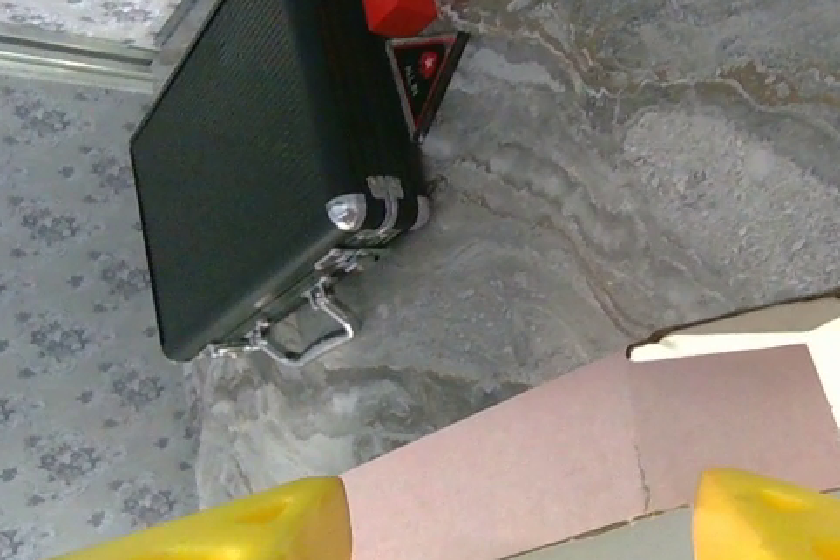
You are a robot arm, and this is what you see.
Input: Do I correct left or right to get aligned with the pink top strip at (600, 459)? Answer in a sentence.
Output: Aligning the TCP with the pink top strip at (600, 459) requires a shift to the right.
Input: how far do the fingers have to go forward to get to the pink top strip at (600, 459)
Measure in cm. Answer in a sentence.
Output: Along where the gripper points, the separation between its tips and the pink top strip at (600, 459) is 1.5 centimeters.
